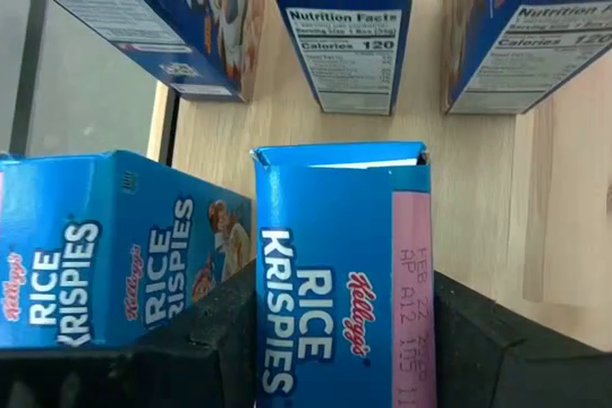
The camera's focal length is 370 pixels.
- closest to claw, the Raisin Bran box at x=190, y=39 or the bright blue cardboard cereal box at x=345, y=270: the bright blue cardboard cereal box
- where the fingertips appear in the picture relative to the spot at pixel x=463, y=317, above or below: above
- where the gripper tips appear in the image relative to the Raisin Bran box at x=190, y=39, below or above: below
